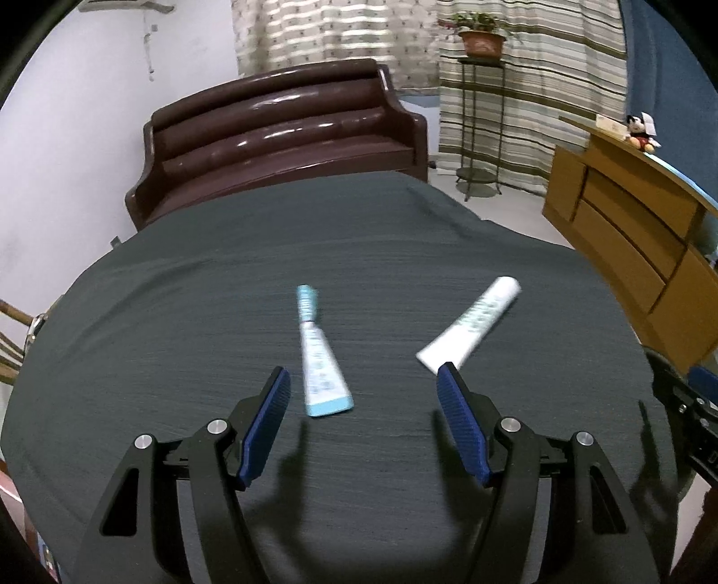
Tell which is farther away: pixel [203, 183] or pixel [458, 523].
=> Pixel [203, 183]
depth from camera for pixel [341, 301]
Measure in millimeters. A rough figure will do.
=> 202 mm
Pixel [271, 190] and pixel [177, 140]: which is further from the camera?
=> Pixel [177, 140]
